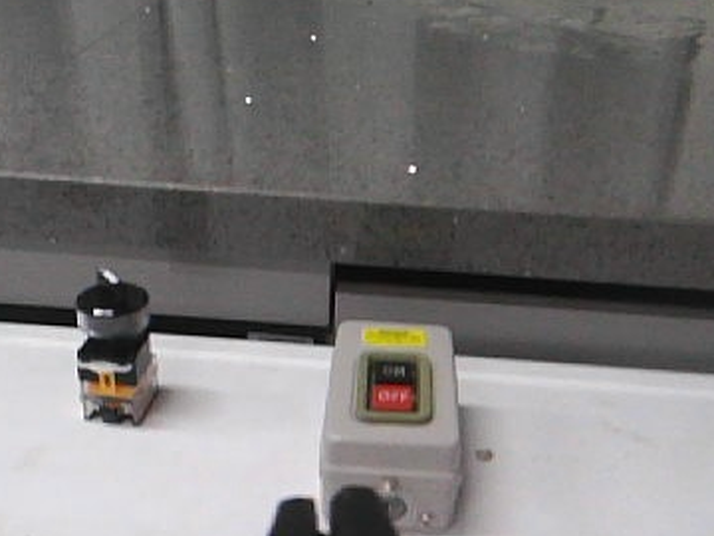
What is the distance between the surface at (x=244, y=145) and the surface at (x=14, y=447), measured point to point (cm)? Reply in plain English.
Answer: The direct distance between the surface at (x=244, y=145) and the surface at (x=14, y=447) works out to 21.8 centimetres.
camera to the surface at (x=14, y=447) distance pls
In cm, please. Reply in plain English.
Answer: Along the camera's viewing axis, the surface at (x=14, y=447) is 45.8 centimetres out.
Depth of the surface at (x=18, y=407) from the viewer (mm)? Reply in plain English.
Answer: In this image, the depth of the surface at (x=18, y=407) is roughly 486 millimetres.
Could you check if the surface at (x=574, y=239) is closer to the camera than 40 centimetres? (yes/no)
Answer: No.
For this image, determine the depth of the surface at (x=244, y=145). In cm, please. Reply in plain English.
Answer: The surface at (x=244, y=145) lies at roughly 57.5 centimetres from the camera.
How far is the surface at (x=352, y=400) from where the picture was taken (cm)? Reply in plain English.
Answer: The z-distance from the camera to the surface at (x=352, y=400) is 42.2 centimetres.
